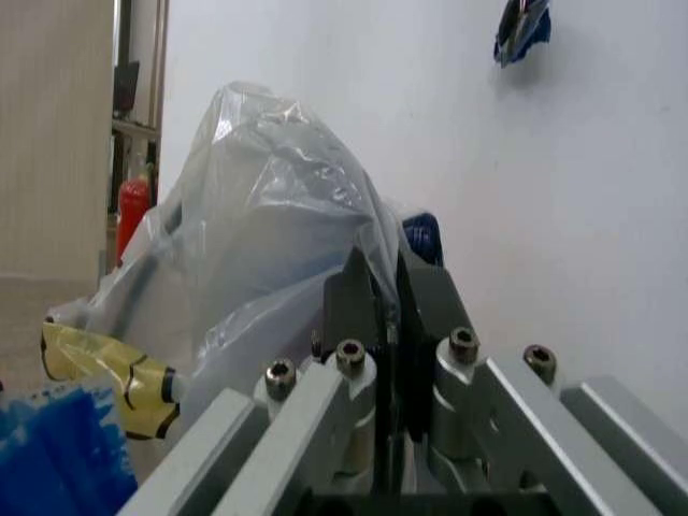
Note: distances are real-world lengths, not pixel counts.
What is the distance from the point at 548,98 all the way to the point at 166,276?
383 mm

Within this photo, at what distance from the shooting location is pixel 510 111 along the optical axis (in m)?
0.385

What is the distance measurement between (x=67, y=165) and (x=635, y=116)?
2105mm

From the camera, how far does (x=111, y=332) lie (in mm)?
191

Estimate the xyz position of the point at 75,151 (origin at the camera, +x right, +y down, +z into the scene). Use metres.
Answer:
(-1.286, -0.397, 1.688)

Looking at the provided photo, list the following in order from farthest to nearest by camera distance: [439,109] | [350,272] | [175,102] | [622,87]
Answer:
[175,102] → [439,109] → [622,87] → [350,272]

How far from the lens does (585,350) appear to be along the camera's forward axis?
1.125 feet

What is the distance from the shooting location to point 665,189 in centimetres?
30.9

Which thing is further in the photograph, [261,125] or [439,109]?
[439,109]

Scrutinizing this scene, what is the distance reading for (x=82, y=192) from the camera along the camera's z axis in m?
1.722

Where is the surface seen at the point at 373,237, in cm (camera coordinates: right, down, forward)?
(1.2, -0.6, 12.9)

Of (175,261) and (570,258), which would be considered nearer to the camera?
(175,261)

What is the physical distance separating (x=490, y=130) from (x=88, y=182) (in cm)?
196.5

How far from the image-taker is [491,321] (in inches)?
15.60

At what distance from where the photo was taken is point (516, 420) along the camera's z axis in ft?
0.221

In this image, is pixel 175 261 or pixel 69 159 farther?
pixel 69 159

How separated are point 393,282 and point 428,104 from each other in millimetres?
368

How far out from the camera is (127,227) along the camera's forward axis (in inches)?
34.56

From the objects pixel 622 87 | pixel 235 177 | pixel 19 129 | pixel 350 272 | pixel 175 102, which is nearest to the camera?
pixel 350 272

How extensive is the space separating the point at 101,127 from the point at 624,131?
207.5cm

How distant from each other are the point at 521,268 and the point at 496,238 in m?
0.037

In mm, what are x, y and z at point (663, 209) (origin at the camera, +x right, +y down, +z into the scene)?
(291, -34, 309)

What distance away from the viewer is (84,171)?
5.634 feet
